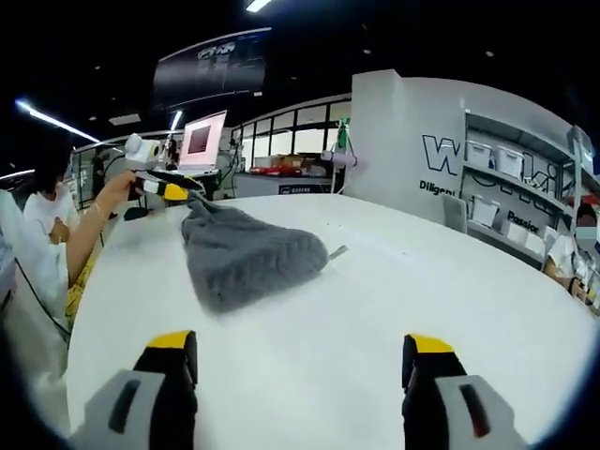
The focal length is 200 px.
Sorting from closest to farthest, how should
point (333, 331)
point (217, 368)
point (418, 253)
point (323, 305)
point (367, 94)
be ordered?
point (217, 368), point (333, 331), point (323, 305), point (418, 253), point (367, 94)

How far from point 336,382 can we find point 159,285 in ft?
0.85

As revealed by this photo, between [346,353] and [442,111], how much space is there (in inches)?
112.71

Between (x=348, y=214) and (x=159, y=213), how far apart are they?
2.291 ft

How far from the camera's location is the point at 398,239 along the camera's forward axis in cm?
50.4

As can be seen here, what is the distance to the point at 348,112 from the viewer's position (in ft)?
9.78

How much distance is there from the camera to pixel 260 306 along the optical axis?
0.23 metres

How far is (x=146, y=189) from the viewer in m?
0.27

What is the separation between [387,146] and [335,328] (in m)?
2.73

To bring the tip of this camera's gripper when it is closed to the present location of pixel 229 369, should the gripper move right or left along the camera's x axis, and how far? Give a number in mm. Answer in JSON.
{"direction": "left", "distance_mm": 74}

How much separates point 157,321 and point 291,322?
6.22 inches

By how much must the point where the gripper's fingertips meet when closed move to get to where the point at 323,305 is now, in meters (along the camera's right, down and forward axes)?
(0.018, 0.026, 0.111)

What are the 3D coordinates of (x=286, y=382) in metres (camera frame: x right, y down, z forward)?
(-0.012, 0.119, 0.134)

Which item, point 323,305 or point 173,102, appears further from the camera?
point 173,102

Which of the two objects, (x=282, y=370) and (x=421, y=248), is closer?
(x=282, y=370)

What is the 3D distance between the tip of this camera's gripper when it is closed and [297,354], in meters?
0.07

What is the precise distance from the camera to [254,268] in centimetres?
22.8

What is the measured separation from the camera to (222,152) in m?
3.82

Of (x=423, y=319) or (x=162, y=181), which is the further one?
(x=162, y=181)

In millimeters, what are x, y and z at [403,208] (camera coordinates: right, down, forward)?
(1374, -436, 2350)

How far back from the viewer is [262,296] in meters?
0.24

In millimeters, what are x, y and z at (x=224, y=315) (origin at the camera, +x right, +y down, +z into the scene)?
(-87, 85, 203)

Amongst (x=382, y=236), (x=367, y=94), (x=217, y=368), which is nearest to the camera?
(x=217, y=368)

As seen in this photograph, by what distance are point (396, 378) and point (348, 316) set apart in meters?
0.10

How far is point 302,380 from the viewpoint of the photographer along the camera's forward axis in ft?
0.45

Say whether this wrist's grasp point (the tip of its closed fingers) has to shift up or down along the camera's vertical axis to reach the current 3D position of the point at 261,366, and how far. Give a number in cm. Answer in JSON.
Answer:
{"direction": "down", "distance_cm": 5.7}

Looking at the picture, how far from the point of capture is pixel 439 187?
6.355ft
